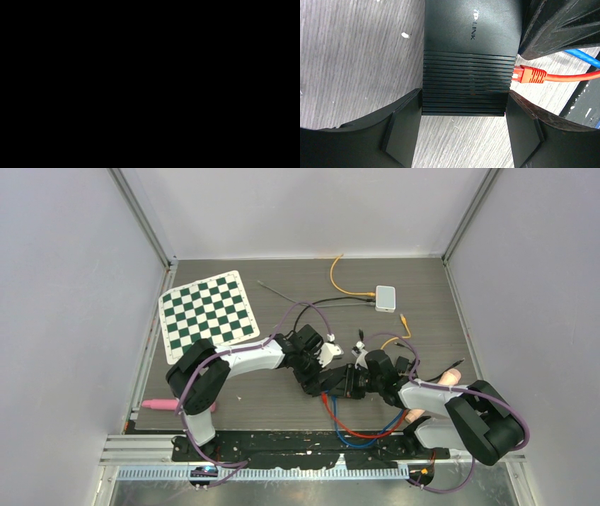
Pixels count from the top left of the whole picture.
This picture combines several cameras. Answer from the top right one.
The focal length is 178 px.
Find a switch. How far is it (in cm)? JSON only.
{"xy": [468, 33], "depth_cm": 11.5}
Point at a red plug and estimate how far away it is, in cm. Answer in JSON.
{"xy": [529, 74], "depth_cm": 14.3}
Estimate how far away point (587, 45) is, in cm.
10.9
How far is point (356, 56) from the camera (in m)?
0.130
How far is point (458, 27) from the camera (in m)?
0.113
